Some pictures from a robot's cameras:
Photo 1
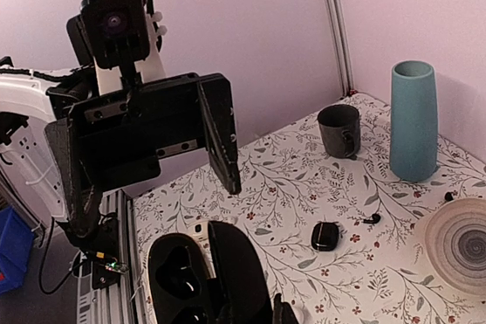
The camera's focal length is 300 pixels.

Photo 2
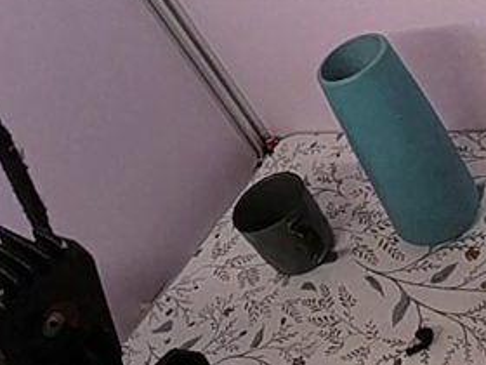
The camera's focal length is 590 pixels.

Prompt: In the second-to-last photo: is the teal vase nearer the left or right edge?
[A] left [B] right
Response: B

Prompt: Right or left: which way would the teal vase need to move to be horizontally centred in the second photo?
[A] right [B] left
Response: B

